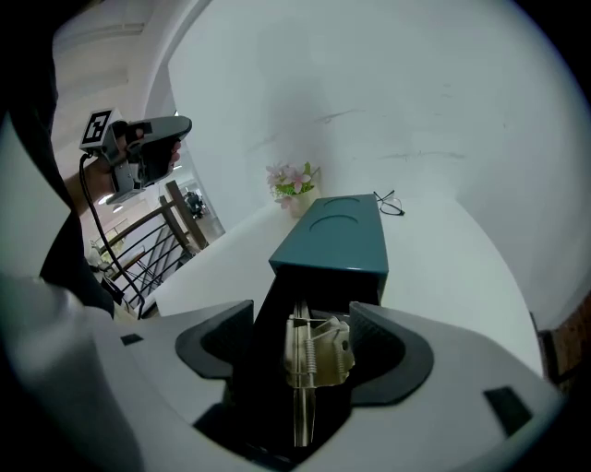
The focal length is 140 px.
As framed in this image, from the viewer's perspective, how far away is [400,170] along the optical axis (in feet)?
1.152

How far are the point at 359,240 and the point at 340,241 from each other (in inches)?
1.01

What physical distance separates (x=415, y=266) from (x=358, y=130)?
408 millimetres

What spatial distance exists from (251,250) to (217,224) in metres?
4.467

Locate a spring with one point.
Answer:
[311, 357]

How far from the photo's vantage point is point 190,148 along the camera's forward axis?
75.4cm

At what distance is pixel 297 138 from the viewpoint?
453 mm

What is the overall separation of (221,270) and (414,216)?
0.527 m

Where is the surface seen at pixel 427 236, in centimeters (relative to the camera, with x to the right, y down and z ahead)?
(27.5, 0.3, 23.2)

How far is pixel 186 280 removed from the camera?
1.094 feet

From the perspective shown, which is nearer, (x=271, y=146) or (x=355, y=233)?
(x=355, y=233)

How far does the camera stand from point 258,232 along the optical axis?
0.461 metres

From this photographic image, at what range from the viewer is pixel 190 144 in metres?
0.728

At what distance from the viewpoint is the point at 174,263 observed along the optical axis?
64.43 inches

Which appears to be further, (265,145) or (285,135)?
(265,145)

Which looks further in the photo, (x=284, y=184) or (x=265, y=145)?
(x=265, y=145)

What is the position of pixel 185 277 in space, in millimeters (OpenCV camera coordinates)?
(-338, 130, 344)

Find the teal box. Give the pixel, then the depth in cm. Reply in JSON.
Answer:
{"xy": [338, 234], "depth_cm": 19.6}

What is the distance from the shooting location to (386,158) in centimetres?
35.4
